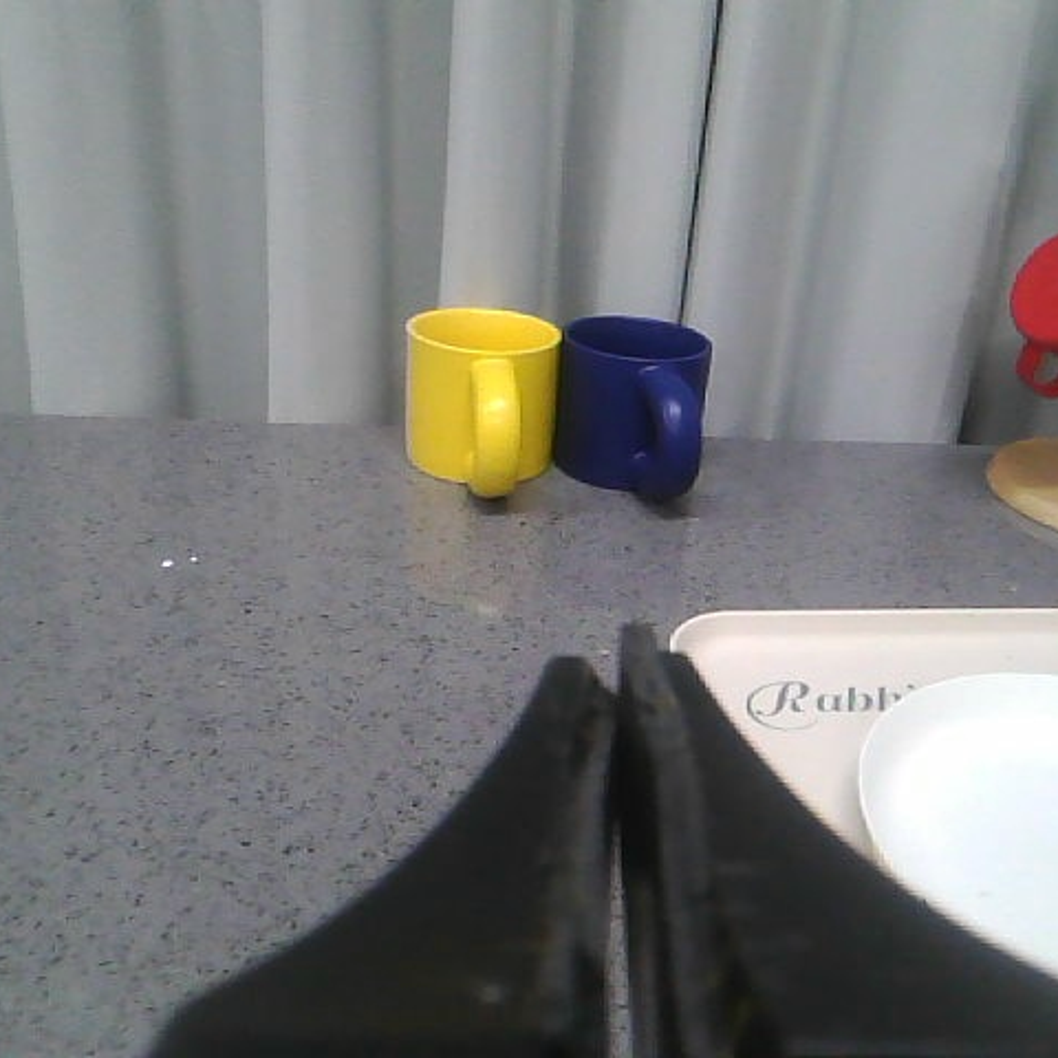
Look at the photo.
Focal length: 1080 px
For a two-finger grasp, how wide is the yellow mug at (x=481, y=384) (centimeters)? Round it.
Somewhere near 8 cm.
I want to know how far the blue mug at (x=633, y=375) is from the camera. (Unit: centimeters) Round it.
Roughly 59 cm from the viewpoint.
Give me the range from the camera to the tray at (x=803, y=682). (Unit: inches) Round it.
Around 18 in.
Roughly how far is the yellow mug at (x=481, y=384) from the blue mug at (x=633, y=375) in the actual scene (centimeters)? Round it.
Around 8 cm, point to point.
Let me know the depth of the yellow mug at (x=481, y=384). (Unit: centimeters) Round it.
57 cm, roughly.
